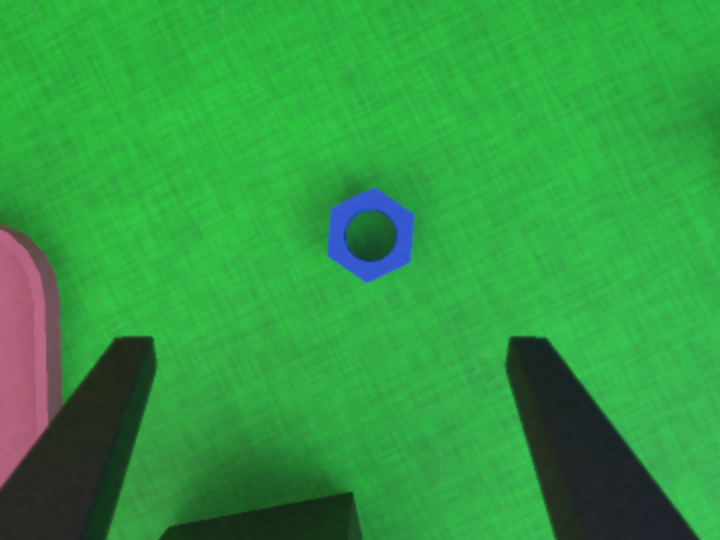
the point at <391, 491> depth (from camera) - 12.2 in
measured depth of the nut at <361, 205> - 11.4 in
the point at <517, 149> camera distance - 12.0 in
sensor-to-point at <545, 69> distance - 12.0 in
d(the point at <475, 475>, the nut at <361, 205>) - 4.6 in
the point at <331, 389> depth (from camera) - 12.2 in
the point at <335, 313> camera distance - 12.1 in
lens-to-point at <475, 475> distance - 12.2 in
